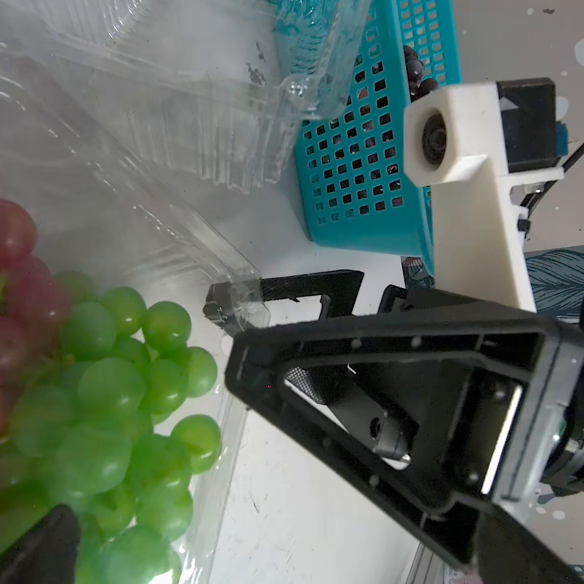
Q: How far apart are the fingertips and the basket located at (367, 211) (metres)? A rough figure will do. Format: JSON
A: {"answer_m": 0.25}
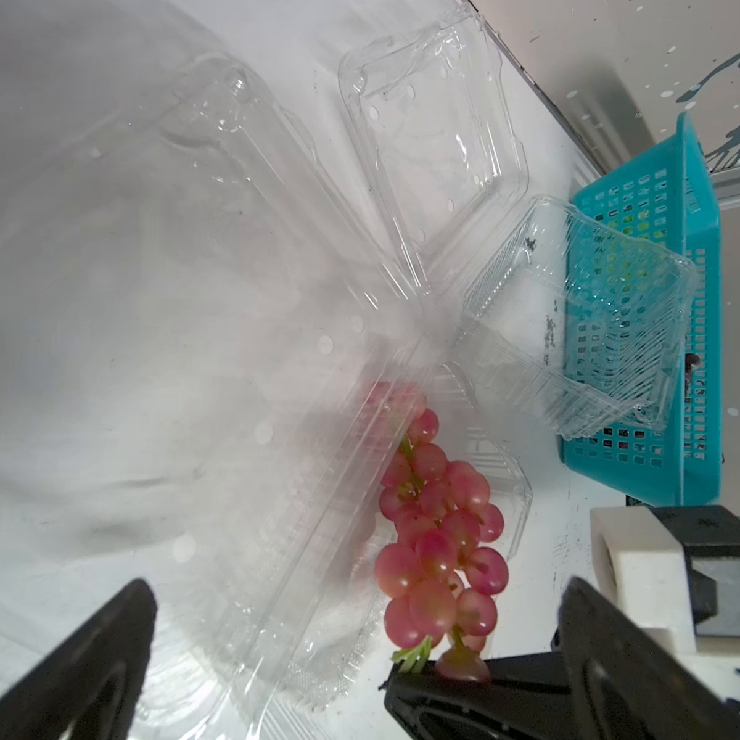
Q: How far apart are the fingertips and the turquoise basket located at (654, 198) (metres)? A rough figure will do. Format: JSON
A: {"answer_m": 0.44}
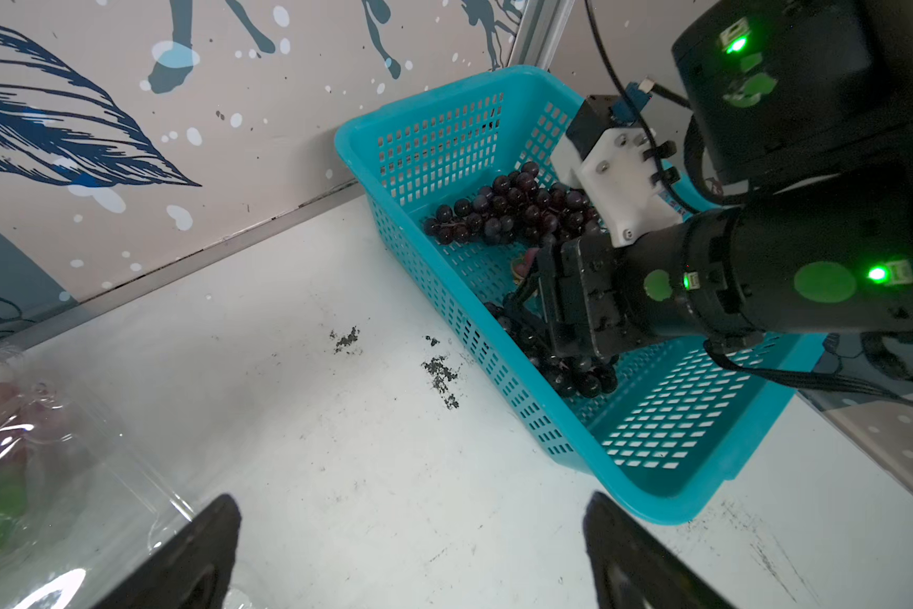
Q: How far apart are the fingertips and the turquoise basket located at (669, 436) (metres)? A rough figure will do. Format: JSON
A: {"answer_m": 0.23}
